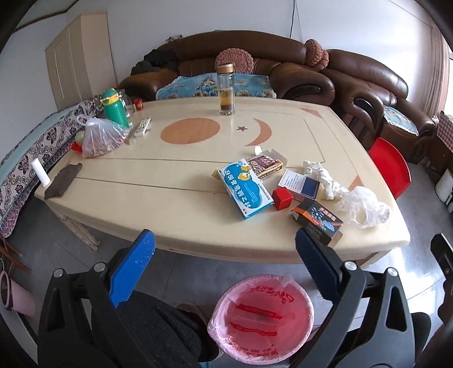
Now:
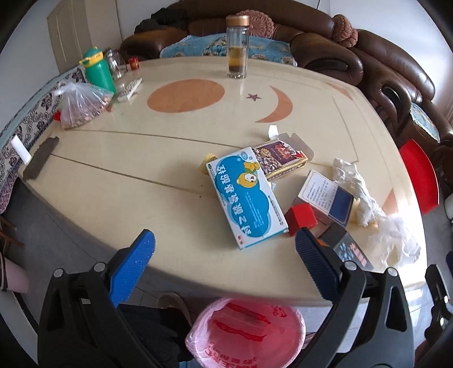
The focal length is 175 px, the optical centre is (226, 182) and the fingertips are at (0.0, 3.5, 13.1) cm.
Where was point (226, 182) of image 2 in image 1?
[231, 178]
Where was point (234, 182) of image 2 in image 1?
[236, 178]
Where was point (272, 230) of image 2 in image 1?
[263, 203]
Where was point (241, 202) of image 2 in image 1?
[242, 189]
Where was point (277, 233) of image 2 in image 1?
[266, 205]
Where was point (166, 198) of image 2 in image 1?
[189, 197]
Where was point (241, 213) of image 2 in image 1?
[243, 195]
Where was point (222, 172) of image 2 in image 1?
[228, 173]
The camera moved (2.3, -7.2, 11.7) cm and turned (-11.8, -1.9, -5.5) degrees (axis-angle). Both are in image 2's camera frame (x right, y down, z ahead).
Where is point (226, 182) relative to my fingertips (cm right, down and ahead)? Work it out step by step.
In image 1: (231, 178)
Lens distortion: small
Without the rotation = (231, 178) rotated by (11.8, 1.9, 5.5) degrees = (239, 142)
Parallax in y = 142 - 182 = -40 px
Pixels from centre = 142 - 182 = -40 px
Depth = (focal length × move down - pixels from centre × move ahead) / parallax = (175 × (-7.2) - (-40) × 11.7) / (-40) = (-1260 - (-468)) / (-40) = -792 / (-40) = 19.8 cm
Right of the camera = (x - centre x) × depth / focal length = (226 - 226) × 19.8 / 175 = 0.0 cm
Down from the camera = (y - centre y) × depth / focal length = (182 - 182) × 19.8 / 175 = 0.0 cm
Offset = (right, down, depth) - fingertips = (0.0, 0.0, 19.8) - (0.0, 3.5, 13.1) = (0.0, -3.5, 6.7) cm
Between the fingers? no
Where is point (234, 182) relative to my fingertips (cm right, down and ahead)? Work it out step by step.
In image 1: (236, 178)
Lens distortion: small
Without the rotation = (236, 178) rotated by (11.8, 1.9, 5.5) degrees = (244, 143)
Parallax in y = 143 - 182 = -39 px
Pixels from centre = 143 - 182 = -39 px
Depth = (focal length × move down - pixels from centre × move ahead) / parallax = (175 × (-7.2) - (-39) × 11.7) / (-39) = (-1260 - (-456.3)) / (-39) = -803.7 / (-39) = 20.6 cm
Right of the camera = (x - centre x) × depth / focal length = (234 - 226) × 20.6 / 175 = 0.9 cm
Down from the camera = (y - centre y) × depth / focal length = (182 - 182) × 20.6 / 175 = 0.0 cm
Offset = (right, down, depth) - fingertips = (0.9, 0.0, 20.6) - (0.0, 3.5, 13.1) = (0.9, -3.5, 7.5) cm
Between the fingers? no
